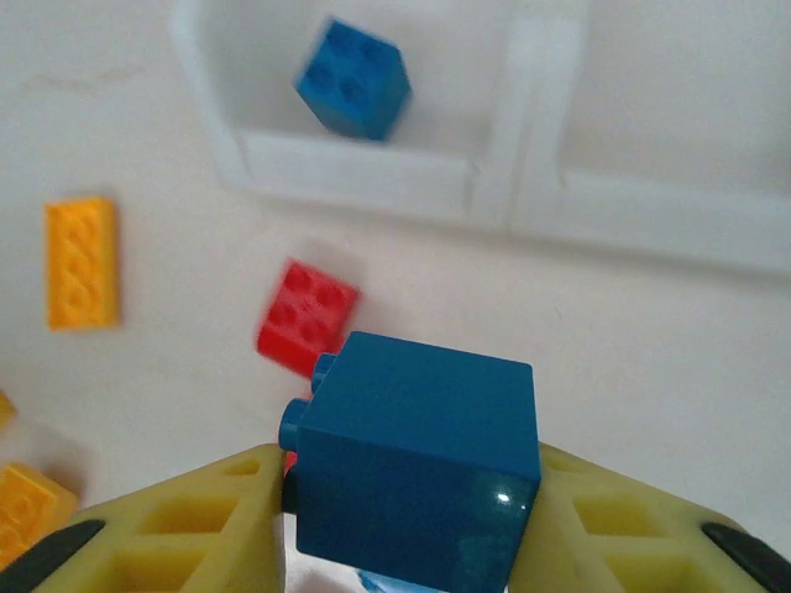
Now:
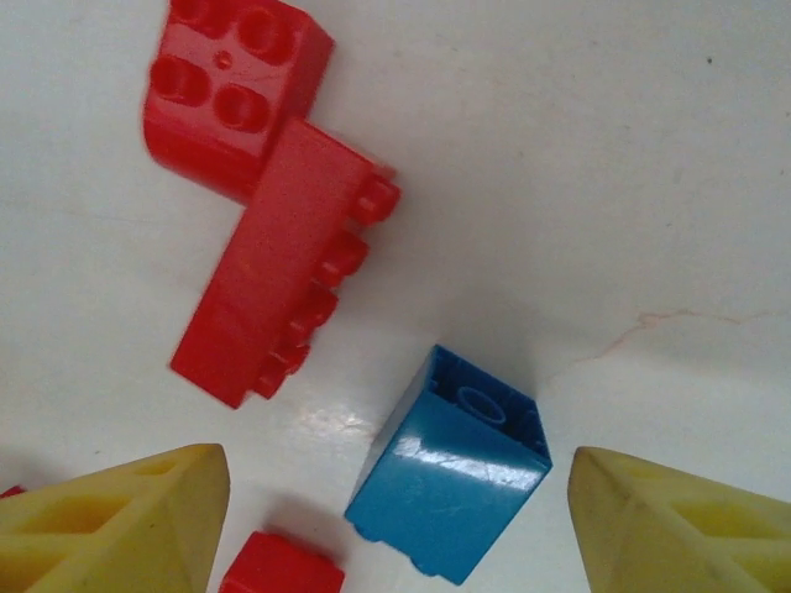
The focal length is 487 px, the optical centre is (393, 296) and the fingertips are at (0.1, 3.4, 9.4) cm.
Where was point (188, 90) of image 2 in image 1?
[285, 321]
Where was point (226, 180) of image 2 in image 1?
[298, 366]
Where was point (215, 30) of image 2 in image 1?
[303, 292]
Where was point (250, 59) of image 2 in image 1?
[319, 307]
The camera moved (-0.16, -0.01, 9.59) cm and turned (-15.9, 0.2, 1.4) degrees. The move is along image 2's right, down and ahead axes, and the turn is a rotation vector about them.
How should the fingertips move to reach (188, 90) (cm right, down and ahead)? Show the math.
Match in image 1: (285, 321)
Lens distortion: small
With the camera's turn undone = (285, 321) rotated by (15.9, -0.2, -1.4) degrees = (280, 187)
Disparity in y = 187 - 90 = 97 px
Pixels from centre = 187 - 296 = -109 px
Depth = (focal length × move down - pixels from centre × move ahead) / disparity = (487 × (-0.01) - (-109) × 9.59) / 97 = (-4.87 - (-1045.31)) / 97 = 1040.44 / 97 = 10.7 cm
Right of the camera = (x - centre x) × depth / focal length = (188 - 393) × 10.7 / 487 = -4.5 cm
Down from the camera = (y - centre y) × depth / focal length = (90 - 296) × 10.7 / 487 = -4.5 cm
From the fingertips = (right, down, depth) - fingertips = (-4.5, -4.5, 10.7) - (0.1, 3.4, 9.4) = (-4.6, -7.9, 1.3) cm
Between the fingers? no
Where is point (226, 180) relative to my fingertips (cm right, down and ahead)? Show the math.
Match in image 1: (298, 366)
Lens distortion: small
With the camera's turn undone = (298, 366) rotated by (15.9, -0.2, -1.4) degrees = (296, 232)
Disparity in x = 296 - 226 = 70 px
Pixels from centre = 296 - 393 = -97 px
Depth = (focal length × move right - pixels from centre × move ahead) / disparity = (487 × (-0.16) - (-97) × 9.59) / 70 = (-77.92 - (-930.23)) / 70 = 852.31 / 70 = 12.2 cm
Right of the camera = (x - centre x) × depth / focal length = (226 - 393) × 12.2 / 487 = -4.2 cm
Down from the camera = (y - centre y) × depth / focal length = (180 - 296) × 12.2 / 487 = -2.9 cm
From the fingertips = (right, down, depth) - fingertips = (-4.2, -2.9, 12.2) - (0.1, 3.4, 9.4) = (-4.3, -6.3, 2.8) cm
Between the fingers? no
